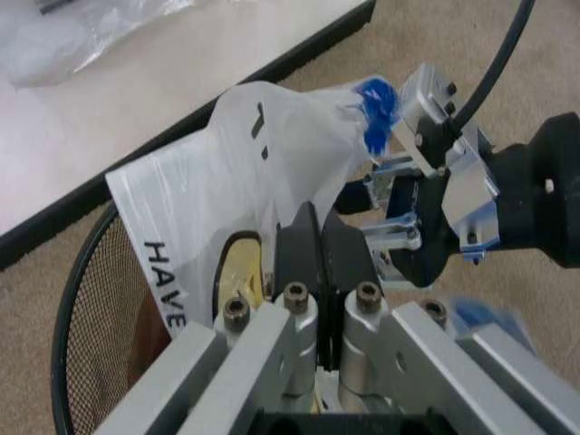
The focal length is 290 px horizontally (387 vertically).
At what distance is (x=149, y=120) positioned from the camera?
19.29 inches

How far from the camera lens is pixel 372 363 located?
0.297 feet

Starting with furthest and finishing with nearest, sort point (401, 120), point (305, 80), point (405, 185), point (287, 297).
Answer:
point (305, 80) > point (405, 185) > point (401, 120) > point (287, 297)

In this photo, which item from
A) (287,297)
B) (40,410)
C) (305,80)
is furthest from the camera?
(305,80)

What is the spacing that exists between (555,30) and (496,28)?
17.0cm

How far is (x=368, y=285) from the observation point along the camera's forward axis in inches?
3.69

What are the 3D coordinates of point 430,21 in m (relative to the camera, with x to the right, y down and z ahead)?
(0.369, -0.384, 0.753)

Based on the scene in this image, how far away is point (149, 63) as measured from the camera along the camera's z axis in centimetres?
42.2

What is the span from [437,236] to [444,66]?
0.65m

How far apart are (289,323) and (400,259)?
0.484ft

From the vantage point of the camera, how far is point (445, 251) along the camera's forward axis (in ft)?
0.64

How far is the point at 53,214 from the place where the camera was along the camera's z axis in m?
0.47

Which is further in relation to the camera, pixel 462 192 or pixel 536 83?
pixel 536 83

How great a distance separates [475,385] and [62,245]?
1.963 ft

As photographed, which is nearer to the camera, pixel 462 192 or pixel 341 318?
pixel 341 318

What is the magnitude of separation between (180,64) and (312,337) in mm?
458

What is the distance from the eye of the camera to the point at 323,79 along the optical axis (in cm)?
65.8

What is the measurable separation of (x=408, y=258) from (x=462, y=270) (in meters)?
0.43

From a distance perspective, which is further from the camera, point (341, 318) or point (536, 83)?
point (536, 83)

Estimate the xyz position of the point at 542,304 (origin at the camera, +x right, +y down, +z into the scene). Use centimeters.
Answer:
(49.0, 12.1, 56.0)

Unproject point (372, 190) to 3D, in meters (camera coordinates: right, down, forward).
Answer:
(0.075, -0.019, 0.257)

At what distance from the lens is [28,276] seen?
1.542ft

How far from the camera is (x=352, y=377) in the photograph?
9.6 centimetres
